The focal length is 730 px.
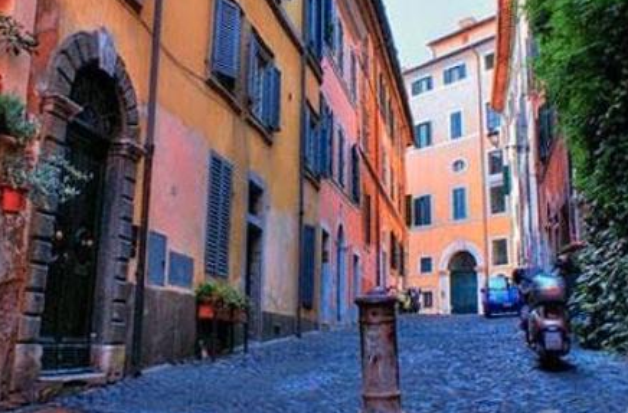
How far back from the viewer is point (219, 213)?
33.2 ft

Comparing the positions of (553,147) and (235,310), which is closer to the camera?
(235,310)

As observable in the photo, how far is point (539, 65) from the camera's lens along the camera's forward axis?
9915 millimetres

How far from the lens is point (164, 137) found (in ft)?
27.7

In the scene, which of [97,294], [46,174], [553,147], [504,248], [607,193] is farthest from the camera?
[504,248]

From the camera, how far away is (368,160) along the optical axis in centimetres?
2400

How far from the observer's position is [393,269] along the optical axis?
30.0 meters

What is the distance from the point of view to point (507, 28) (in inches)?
988

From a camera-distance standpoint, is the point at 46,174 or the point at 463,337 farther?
the point at 463,337

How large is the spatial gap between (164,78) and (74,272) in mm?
2735

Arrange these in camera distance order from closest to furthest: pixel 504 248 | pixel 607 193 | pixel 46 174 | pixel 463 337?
pixel 46 174 → pixel 607 193 → pixel 463 337 → pixel 504 248

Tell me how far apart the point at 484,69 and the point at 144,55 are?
115ft

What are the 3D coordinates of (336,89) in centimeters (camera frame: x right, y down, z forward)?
(59, -310, 1944)

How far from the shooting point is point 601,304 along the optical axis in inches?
328

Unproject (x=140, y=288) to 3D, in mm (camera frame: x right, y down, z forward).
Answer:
(-1803, 852, 7611)

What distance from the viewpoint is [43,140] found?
19.4ft

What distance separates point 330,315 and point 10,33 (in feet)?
42.4

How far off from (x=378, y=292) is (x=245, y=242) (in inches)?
274

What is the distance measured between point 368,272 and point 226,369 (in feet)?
48.6

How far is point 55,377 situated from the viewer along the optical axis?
6123 millimetres

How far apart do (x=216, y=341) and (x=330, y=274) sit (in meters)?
8.01

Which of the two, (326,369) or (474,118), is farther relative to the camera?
(474,118)

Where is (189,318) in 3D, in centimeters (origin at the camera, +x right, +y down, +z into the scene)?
(-151, 136, 892)
